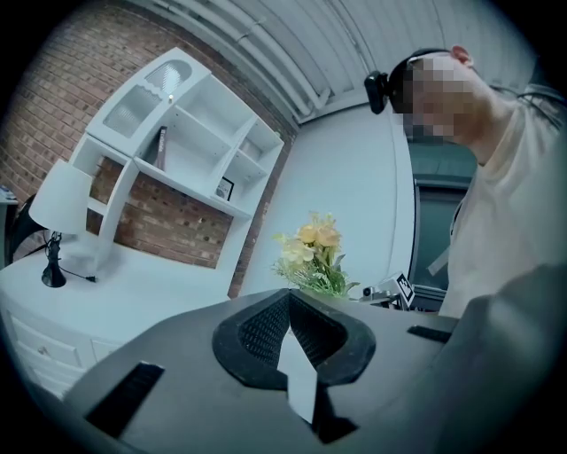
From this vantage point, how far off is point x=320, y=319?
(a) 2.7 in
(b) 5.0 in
a
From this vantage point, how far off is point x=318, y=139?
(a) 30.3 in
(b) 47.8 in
b
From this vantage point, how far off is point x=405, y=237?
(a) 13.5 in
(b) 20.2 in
b
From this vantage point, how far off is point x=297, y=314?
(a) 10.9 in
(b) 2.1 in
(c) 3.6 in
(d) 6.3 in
c
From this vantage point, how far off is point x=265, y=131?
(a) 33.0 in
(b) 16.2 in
a
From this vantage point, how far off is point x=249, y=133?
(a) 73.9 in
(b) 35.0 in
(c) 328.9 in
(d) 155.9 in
b
